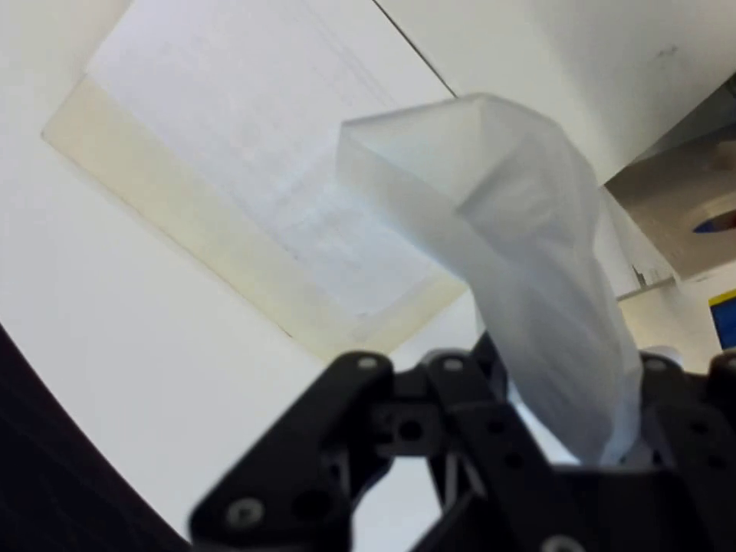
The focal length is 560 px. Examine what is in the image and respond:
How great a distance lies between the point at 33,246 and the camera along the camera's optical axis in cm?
39.0

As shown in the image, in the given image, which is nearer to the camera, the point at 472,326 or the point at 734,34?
the point at 734,34

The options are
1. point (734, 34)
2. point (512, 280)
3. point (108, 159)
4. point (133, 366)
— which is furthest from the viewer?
point (133, 366)

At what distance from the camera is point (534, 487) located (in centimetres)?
7.9

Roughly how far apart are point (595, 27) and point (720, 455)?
0.859 feet

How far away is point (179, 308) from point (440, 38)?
0.246 m

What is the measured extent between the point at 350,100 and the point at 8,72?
200 millimetres

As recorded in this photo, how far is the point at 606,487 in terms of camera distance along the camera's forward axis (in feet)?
0.290

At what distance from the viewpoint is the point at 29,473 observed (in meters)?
1.465

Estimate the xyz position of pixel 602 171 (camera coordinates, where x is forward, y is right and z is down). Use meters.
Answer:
(0.318, 0.137, -0.061)

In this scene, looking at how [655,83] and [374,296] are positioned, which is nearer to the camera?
[655,83]

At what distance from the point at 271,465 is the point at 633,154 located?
29.3 centimetres

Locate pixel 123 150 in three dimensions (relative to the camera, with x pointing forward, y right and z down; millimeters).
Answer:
(348, -144, -74)

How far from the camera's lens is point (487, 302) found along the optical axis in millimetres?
139

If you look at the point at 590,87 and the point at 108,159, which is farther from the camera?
the point at 108,159

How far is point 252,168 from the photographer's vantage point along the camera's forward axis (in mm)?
343

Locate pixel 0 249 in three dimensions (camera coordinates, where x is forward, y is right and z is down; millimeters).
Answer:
(394, -241, -17)

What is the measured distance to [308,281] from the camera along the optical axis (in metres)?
0.375

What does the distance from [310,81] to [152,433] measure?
0.992ft

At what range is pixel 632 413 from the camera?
0.382 ft

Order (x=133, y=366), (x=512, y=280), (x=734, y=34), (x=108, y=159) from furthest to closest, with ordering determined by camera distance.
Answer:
(x=133, y=366) > (x=108, y=159) > (x=734, y=34) > (x=512, y=280)

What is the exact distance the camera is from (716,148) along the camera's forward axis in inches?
11.97

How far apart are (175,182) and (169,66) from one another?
0.068 metres
